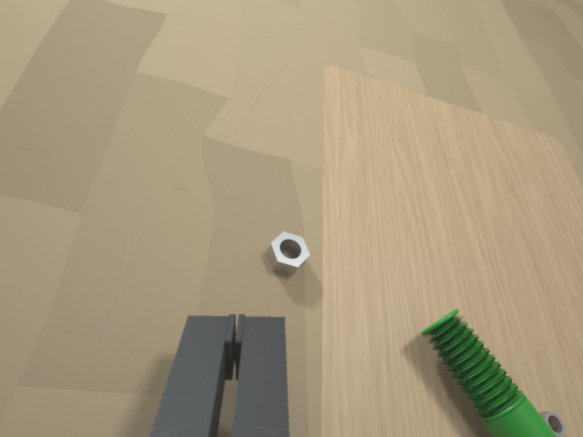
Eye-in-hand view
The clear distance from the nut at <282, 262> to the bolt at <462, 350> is 0.06 metres.
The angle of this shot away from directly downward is 39 deg.
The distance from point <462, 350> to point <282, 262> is 0.08 metres.
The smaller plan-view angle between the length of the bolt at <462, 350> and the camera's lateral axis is 57 deg.
